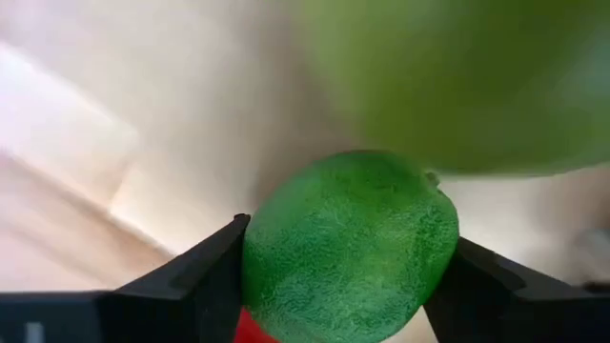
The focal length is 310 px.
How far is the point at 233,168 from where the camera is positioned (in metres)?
0.110

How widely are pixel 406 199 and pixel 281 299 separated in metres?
0.038

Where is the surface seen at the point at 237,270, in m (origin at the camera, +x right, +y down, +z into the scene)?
(-0.017, 0.026, 0.084)

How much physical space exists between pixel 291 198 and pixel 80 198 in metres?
0.102

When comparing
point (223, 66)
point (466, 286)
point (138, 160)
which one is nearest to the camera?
point (466, 286)

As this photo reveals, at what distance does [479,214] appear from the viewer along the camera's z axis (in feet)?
0.350

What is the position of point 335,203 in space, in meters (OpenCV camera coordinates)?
(0.008, 0.007, 0.072)

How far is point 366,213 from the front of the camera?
70mm

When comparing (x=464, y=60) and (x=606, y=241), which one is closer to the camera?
(x=464, y=60)

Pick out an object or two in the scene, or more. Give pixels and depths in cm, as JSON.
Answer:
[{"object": "larger pale green fruit", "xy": [457, 77], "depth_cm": 8.7}]

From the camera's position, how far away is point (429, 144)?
0.097 metres

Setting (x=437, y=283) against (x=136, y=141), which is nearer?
(x=437, y=283)

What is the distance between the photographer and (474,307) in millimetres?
69

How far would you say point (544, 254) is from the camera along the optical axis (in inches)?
4.37

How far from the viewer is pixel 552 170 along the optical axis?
96mm

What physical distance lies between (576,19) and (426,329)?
0.413 ft

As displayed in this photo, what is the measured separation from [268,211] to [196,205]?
51 mm

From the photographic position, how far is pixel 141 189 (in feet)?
0.395
